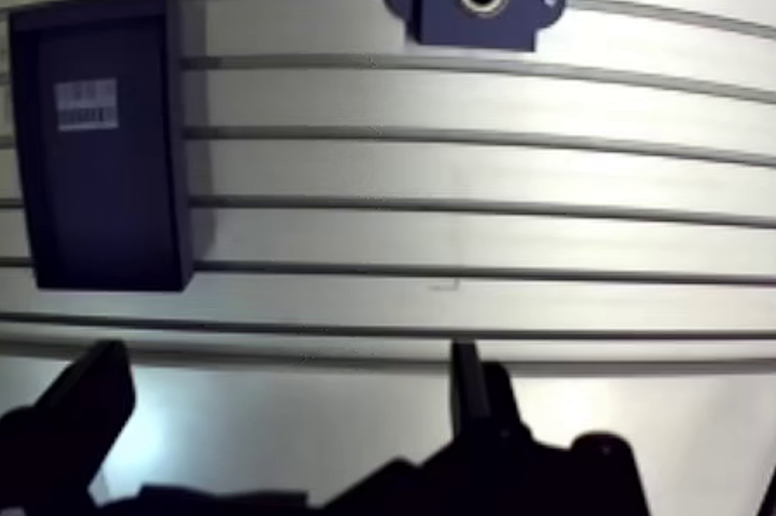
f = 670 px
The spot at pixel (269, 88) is 0 cm above the table.
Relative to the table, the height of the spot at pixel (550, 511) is 36 cm.
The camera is 45 cm above the table.
